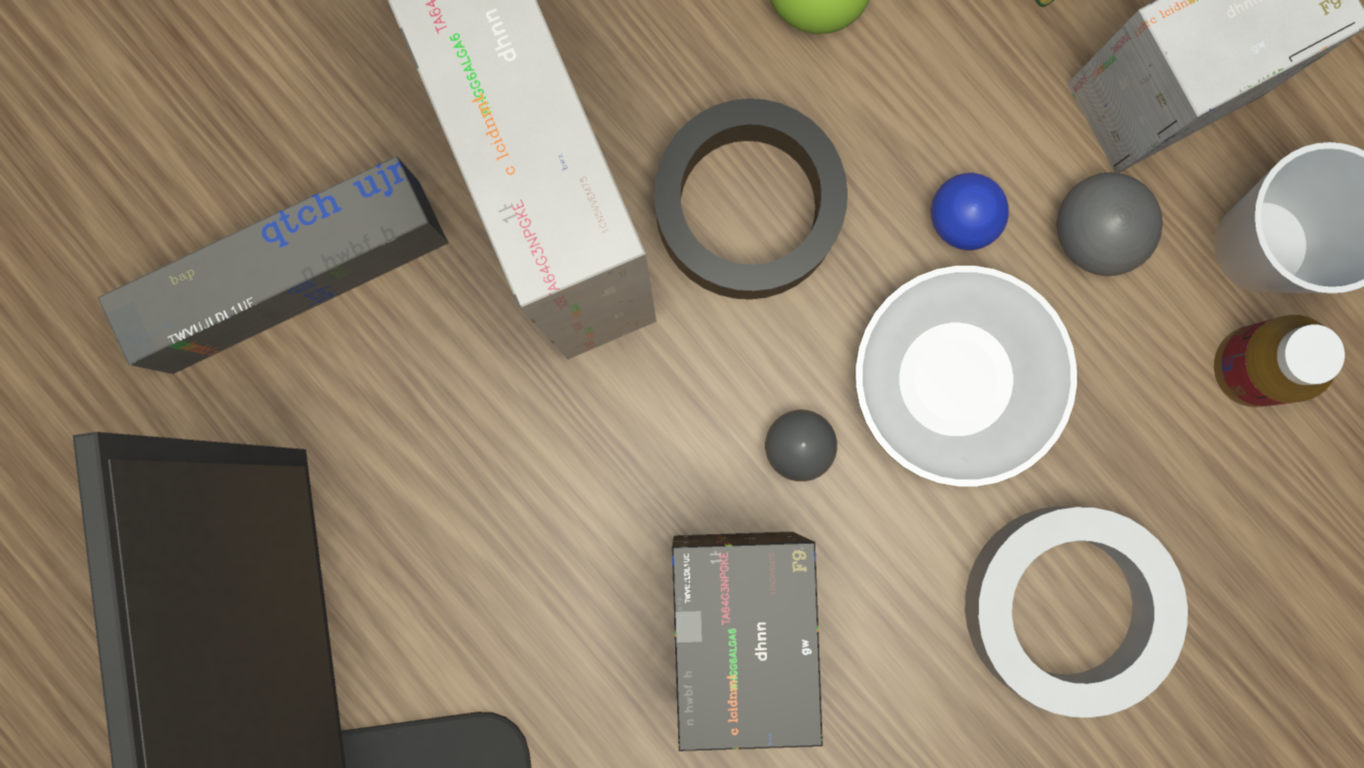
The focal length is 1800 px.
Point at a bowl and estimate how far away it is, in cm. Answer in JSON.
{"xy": [966, 375], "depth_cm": 100.8}
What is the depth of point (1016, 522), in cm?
98.5
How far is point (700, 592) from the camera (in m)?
0.834
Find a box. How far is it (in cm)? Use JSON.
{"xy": [746, 641], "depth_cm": 83.3}
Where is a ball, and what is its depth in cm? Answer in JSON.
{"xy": [801, 445], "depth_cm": 97.0}
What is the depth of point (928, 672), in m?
1.003
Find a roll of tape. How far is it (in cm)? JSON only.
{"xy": [776, 134], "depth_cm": 98.3}
